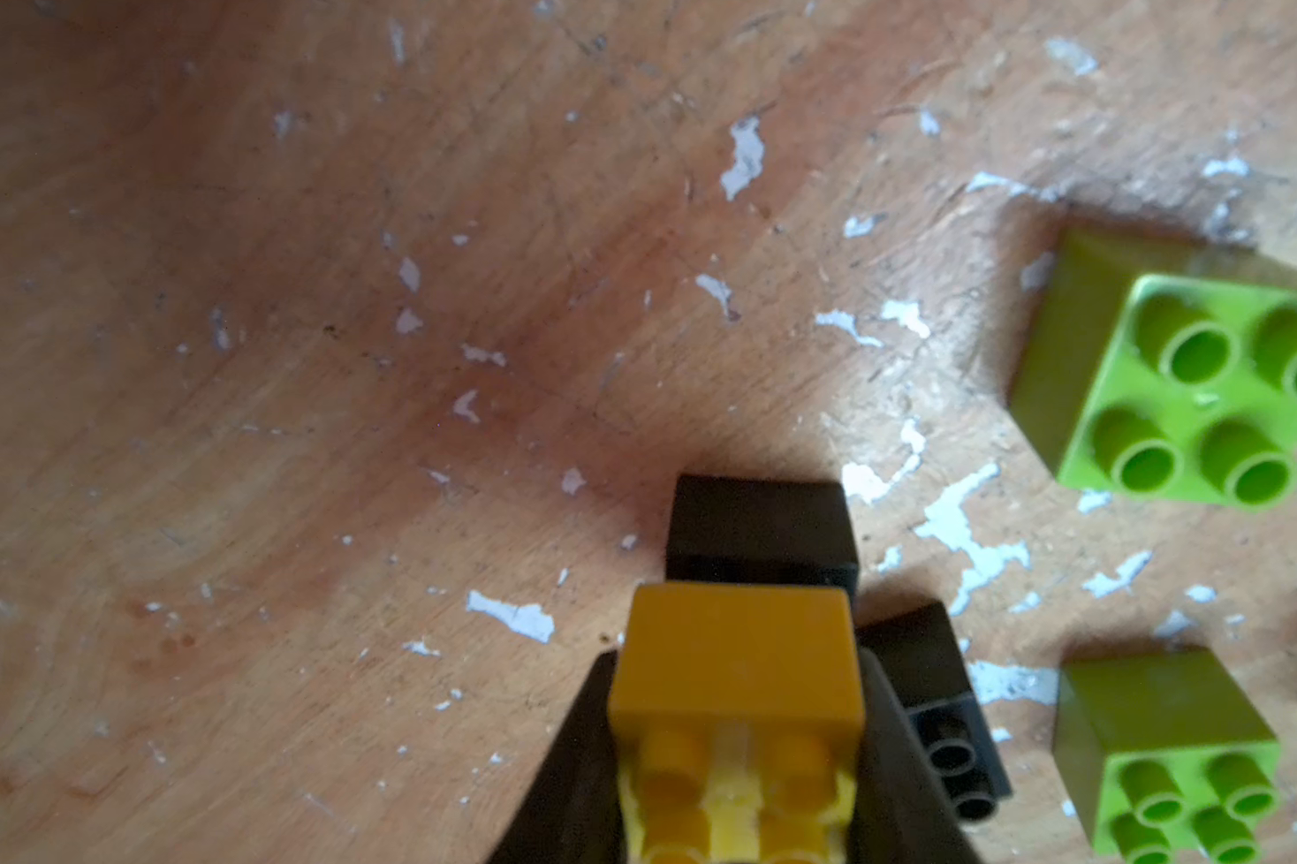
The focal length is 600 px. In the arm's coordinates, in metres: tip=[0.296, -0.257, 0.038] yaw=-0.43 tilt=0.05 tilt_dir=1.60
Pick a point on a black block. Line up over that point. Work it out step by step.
Black block: at (757, 532)
Where the gripper would land: (729, 682)
Offset right in the image ≈ 0.004 m
Offset up in the image ≈ 0.018 m
Image right, in the arm's axes = (cos(yaw), sin(yaw)) = (cos(-0.43), sin(-0.43)) = (0.909, -0.417)
Image up, in the arm's axes = (-sin(yaw), cos(yaw)) = (0.417, 0.909)
Move = offset right × image right + offset up × image up = 0.004 × (0.909, -0.417) + 0.018 × (0.417, 0.909) = (0.011, 0.015) m
Goal = tip + move = (0.296, -0.257) + (0.011, 0.015) = (0.307, -0.242) m
Distance to move = √(0.011² + 0.015²) = 0.019 m
Already lined up (within 0.02 m)? 0.019 < 0.02, so yes
